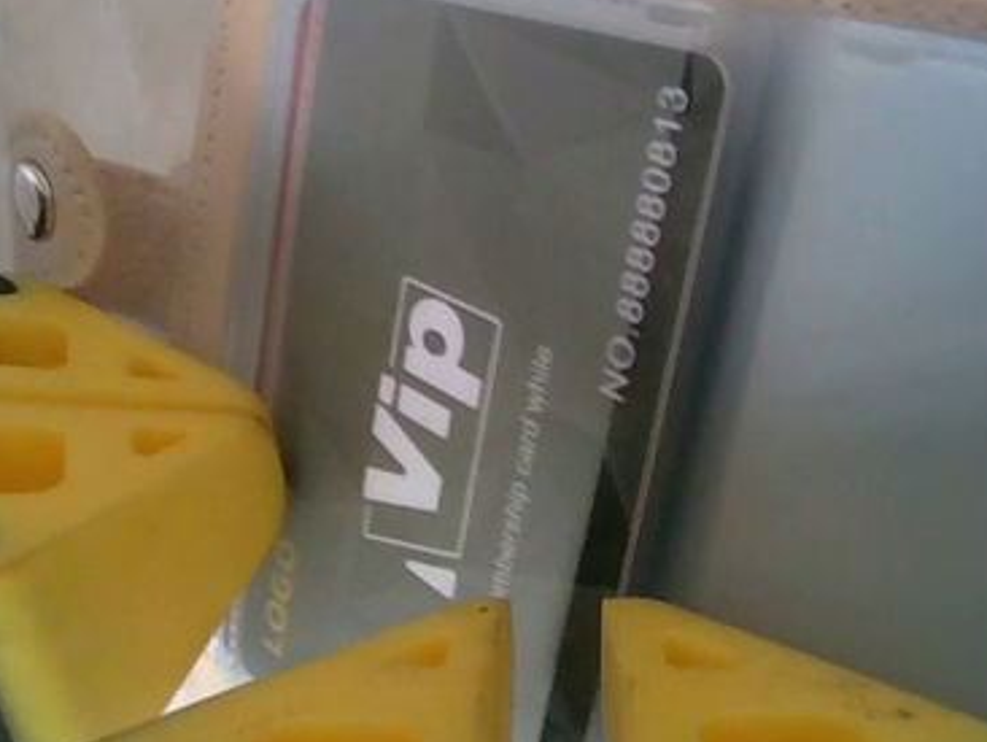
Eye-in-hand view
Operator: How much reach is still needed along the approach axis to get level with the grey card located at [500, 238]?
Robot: Around 0.026 meters forward.
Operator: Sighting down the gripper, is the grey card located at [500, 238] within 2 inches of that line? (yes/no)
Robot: yes
